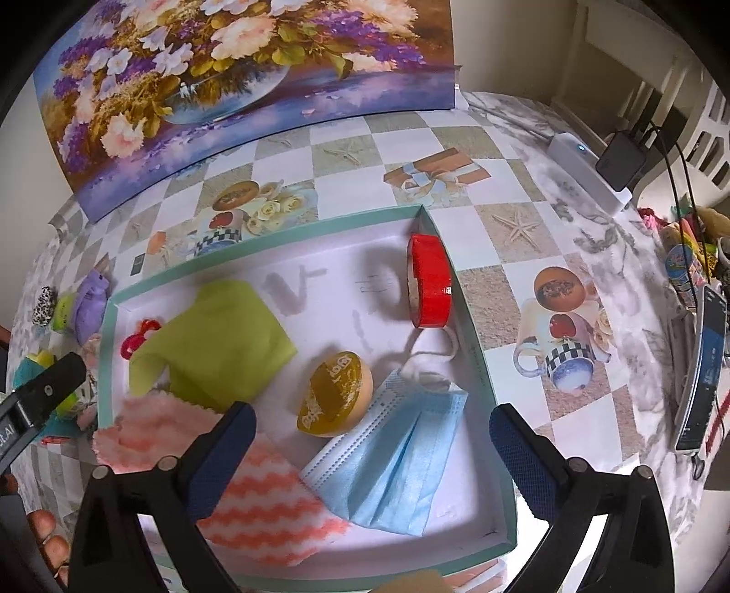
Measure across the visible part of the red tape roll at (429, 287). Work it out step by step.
True size ~ 5.2 cm
Opposite edges: (429, 234), (429, 328)
Size in the image = 328 - 234 = 94 px
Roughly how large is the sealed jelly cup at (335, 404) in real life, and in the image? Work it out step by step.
True size ~ 4.8 cm
Opposite edges: (324, 437), (353, 352)
Size in the image = sqrt((353 - 324)**2 + (437 - 352)**2) = 90 px
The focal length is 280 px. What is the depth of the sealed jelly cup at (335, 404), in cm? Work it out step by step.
Depth = focal length * true size / size in the image = 280 * 4.8 / 90 = 14.9 cm
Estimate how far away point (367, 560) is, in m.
0.132
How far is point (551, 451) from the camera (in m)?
0.066
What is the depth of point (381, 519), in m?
0.124
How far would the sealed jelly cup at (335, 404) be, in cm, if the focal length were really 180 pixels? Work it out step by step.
Depth = focal length * true size / size in the image = 180 * 4.8 / 90 = 9.6 cm
